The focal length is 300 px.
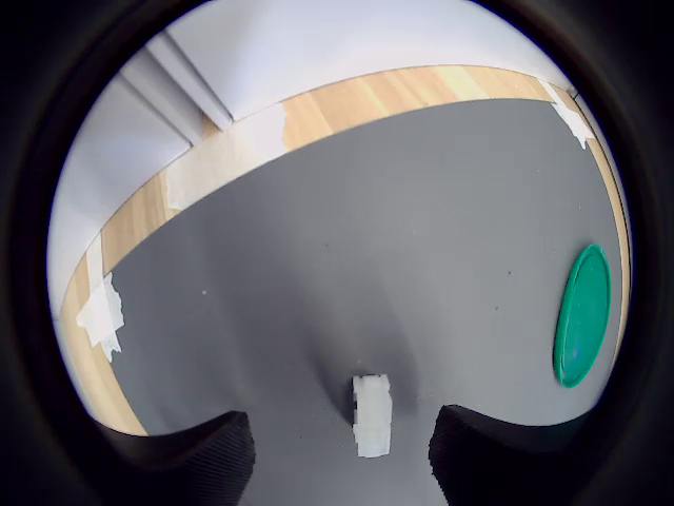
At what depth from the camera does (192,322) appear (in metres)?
0.101

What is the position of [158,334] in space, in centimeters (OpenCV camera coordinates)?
(-8.0, 3.2, 10.1)

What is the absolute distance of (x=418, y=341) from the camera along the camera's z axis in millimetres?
98

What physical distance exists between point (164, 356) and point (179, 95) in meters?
0.111

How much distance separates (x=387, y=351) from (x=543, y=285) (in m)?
0.077

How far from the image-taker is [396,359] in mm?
97

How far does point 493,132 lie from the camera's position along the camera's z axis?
105 millimetres

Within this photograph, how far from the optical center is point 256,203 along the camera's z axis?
10.5cm

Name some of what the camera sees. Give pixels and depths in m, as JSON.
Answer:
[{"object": "white terminal", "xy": [372, 414], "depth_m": 0.076}]

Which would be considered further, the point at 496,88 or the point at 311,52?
the point at 496,88

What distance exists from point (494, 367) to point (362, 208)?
0.082 m

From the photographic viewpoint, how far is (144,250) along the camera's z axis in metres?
0.105

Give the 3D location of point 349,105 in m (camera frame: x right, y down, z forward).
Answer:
(0.004, -0.065, 0.108)

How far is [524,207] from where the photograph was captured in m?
0.101

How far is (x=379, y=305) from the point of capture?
0.100 metres

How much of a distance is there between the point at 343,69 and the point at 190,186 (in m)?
0.083
